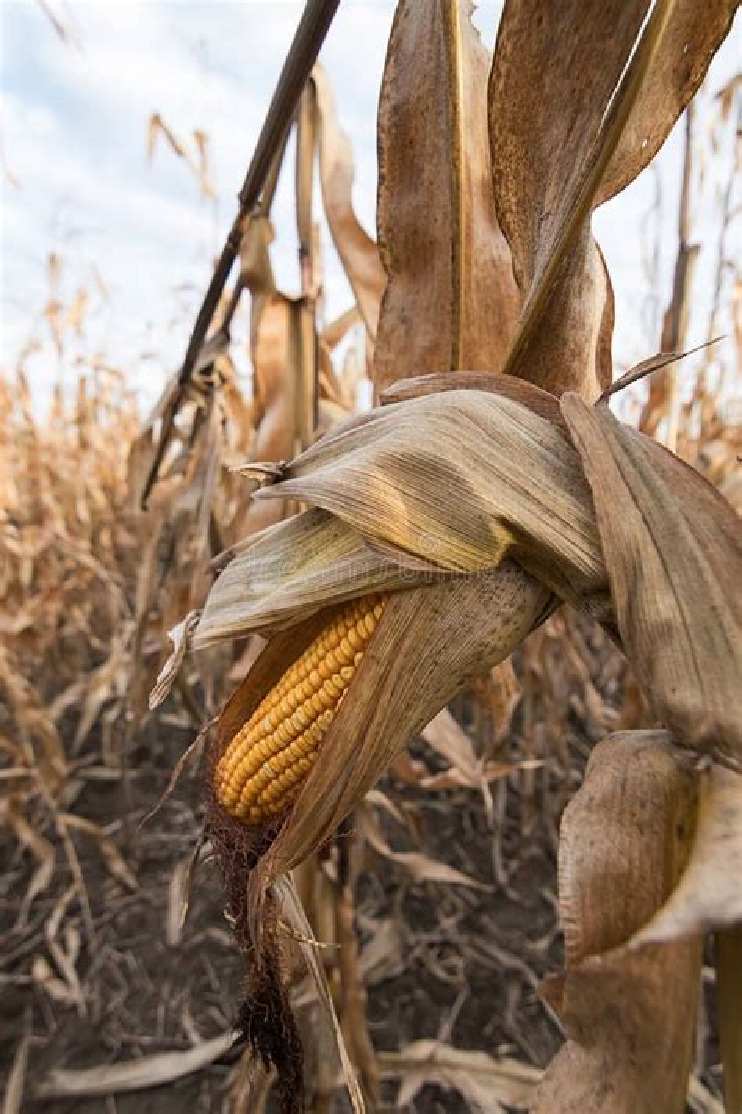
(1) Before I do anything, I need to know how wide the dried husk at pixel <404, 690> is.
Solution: 5.6 cm wide.
